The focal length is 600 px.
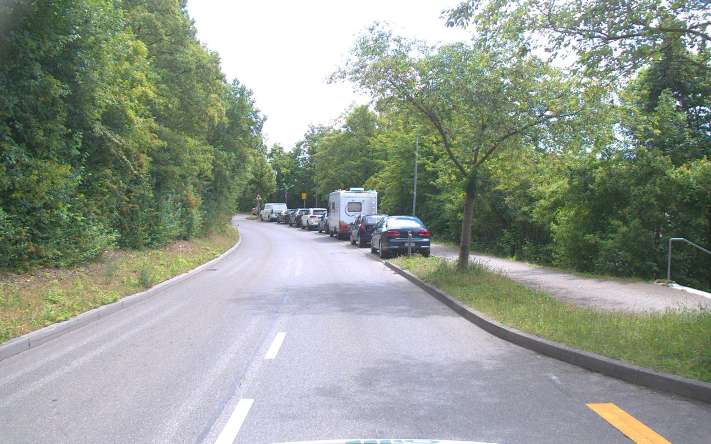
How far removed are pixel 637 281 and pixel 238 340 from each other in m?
9.12

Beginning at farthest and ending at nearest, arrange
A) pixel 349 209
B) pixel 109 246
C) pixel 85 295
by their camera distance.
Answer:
pixel 349 209 > pixel 109 246 > pixel 85 295

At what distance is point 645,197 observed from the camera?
1432cm

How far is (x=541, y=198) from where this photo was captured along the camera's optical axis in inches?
878

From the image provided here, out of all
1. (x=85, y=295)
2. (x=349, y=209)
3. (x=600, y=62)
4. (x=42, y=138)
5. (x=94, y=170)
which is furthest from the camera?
(x=349, y=209)

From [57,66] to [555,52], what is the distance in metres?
8.55

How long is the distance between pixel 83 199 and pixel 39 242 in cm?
150

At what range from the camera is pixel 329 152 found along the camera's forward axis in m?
61.9

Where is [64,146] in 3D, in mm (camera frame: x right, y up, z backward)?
(-5695, 1316, -11498)

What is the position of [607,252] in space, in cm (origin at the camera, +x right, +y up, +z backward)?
(609, -80, -1478)

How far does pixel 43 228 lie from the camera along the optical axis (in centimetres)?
1144

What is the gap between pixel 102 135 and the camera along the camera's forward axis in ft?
40.2

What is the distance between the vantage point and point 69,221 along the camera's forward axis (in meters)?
11.7

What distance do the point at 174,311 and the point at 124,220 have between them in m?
7.57

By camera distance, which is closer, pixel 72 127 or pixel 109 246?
pixel 72 127

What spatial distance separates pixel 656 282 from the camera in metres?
12.7

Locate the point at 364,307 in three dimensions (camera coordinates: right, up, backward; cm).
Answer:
(5, -147, -1030)

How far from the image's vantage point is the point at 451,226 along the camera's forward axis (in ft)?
102

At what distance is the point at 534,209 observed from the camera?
2167 cm

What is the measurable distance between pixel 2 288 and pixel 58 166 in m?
2.45

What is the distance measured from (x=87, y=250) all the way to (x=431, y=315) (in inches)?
314

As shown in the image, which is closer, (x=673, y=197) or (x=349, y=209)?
(x=673, y=197)

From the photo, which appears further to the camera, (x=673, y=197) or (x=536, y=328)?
(x=673, y=197)
